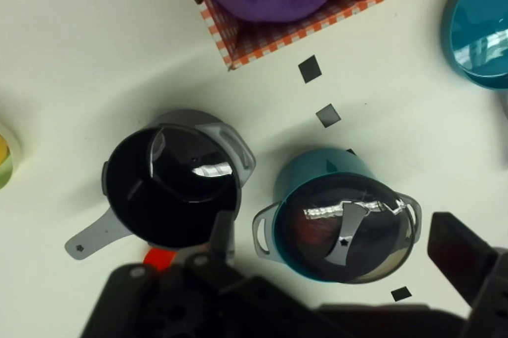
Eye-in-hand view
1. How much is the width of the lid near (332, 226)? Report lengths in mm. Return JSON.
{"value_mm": 124}
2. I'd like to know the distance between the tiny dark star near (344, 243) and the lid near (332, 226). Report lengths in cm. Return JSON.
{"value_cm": 1.7}
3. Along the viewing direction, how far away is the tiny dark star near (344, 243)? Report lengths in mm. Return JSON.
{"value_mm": 312}
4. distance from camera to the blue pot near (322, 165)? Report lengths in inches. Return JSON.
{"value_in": 12.6}
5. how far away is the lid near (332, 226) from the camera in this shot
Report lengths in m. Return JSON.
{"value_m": 0.314}
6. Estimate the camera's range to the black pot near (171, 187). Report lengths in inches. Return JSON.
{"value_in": 15.2}
